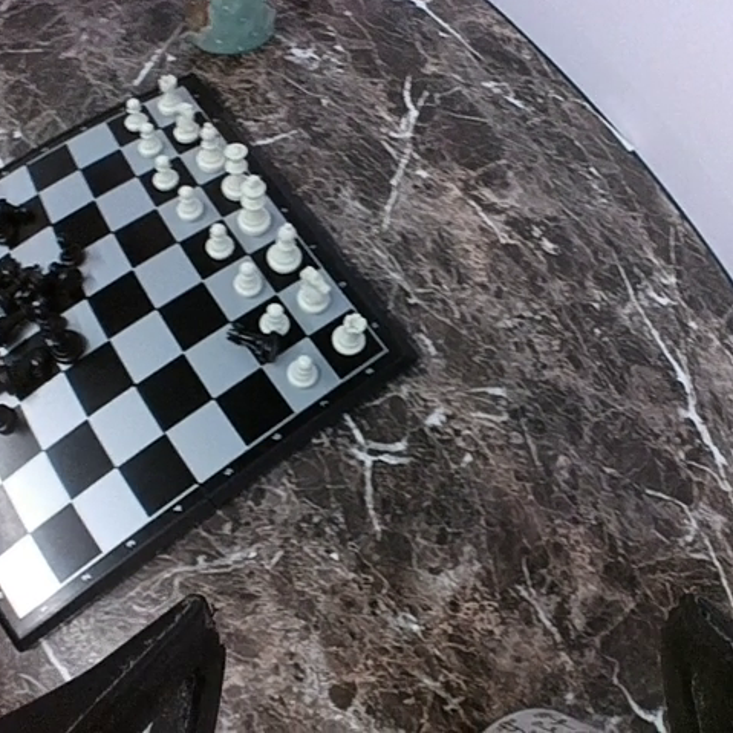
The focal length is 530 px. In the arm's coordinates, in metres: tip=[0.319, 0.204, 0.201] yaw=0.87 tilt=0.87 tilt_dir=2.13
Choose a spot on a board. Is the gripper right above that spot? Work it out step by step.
Board: at (146, 433)
Going straight down, the gripper lands at: (322, 584)
Error right in the image ≈ -0.100 m
Error up in the image ≈ 0.069 m
Image right, in the arm's axes = (cos(yaw), sin(yaw)) = (cos(0.87), sin(0.87)) = (0.645, 0.764)
Image up, in the arm's axes = (-sin(yaw), cos(yaw)) = (-0.764, 0.645)
Move = error right * image right + error up * image up = -0.100 * (0.645, 0.764) + 0.069 * (-0.764, 0.645) = (-0.117, -0.032) m
New position = tip + move = (0.319, 0.204) + (-0.117, -0.032) = (0.202, 0.172) m
Distance to move = sqrt((-0.117)^2 + (-0.032)^2) = 0.121 m
Lined up (within 0.02 m)? 0.121 >= 0.02, so no
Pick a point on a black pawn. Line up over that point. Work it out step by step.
Black pawn: at (0, 418)
Going straight down, the gripper lands at: (322, 584)
Error right in the image ≈ -0.186 m
Error up in the image ≈ 0.063 m
Image right, in the arm's axes = (cos(yaw), sin(yaw)) = (cos(0.87), sin(0.87)) = (0.645, 0.764)
Image up, in the arm's axes = (-sin(yaw), cos(yaw)) = (-0.764, 0.645)
Move = error right * image right + error up * image up = -0.186 * (0.645, 0.764) + 0.063 * (-0.764, 0.645) = (-0.168, -0.101) m
New position = tip + move = (0.319, 0.204) + (-0.168, -0.101) = (0.151, 0.103) m
Distance to move = sqrt((-0.168)^2 + (-0.101)^2) = 0.196 m
Already lined up (within 0.02 m)? 0.196 >= 0.02, so no
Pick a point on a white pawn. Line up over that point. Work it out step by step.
White pawn: at (282, 254)
Going straight down, the gripper lands at: (322, 584)
Error right in the image ≈ -0.040 m
Error up in the image ≈ 0.176 m
Image right, in the arm's axes = (cos(yaw), sin(yaw)) = (cos(0.87), sin(0.87)) = (0.645, 0.764)
Image up, in the arm's axes = (-sin(yaw), cos(yaw)) = (-0.764, 0.645)
Move = error right * image right + error up * image up = -0.040 * (0.645, 0.764) + 0.176 * (-0.764, 0.645) = (-0.160, 0.083) m
New position = tip + move = (0.319, 0.204) + (-0.160, 0.083) = (0.159, 0.287) m
Distance to move = sqrt((-0.160)^2 + 0.083^2) = 0.180 m
Already lined up (within 0.02 m)? 0.180 >= 0.02, so no
